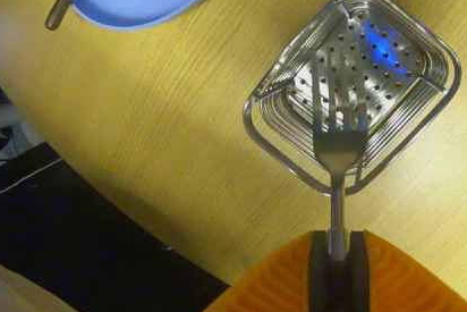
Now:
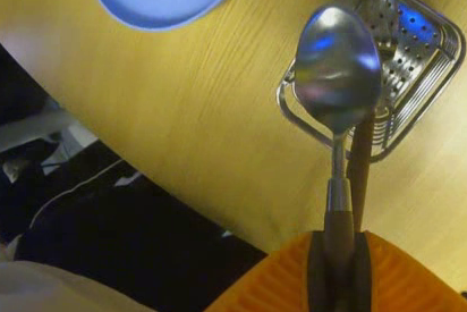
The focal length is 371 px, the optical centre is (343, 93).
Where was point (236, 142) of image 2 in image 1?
[191, 158]
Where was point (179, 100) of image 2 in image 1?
[134, 107]
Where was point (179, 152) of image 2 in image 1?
[129, 164]
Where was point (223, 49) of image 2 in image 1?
[188, 56]
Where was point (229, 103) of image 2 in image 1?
[188, 116]
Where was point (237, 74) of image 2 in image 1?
[200, 84]
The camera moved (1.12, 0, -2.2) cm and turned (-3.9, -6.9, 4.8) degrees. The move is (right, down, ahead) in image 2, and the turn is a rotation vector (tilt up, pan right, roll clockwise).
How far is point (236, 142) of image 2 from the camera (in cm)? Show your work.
In image 1: (191, 158)
Lens distortion: too large to triangulate
Depth by eye ≈ 32.7 cm
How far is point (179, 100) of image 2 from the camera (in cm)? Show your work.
In image 1: (134, 107)
Lens distortion: too large to triangulate
Depth by eye ≈ 32.7 cm
